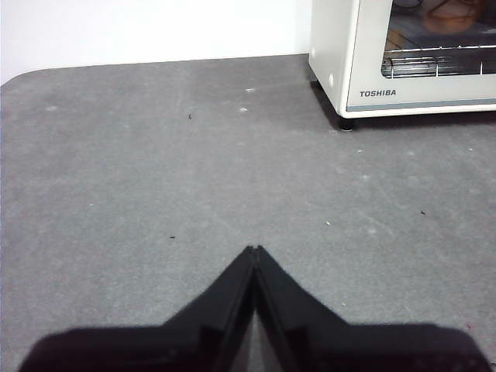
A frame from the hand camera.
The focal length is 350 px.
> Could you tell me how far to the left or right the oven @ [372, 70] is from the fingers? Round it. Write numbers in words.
Thirteen centimetres right.
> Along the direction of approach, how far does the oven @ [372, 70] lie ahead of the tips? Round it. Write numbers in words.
Twenty-nine centimetres.
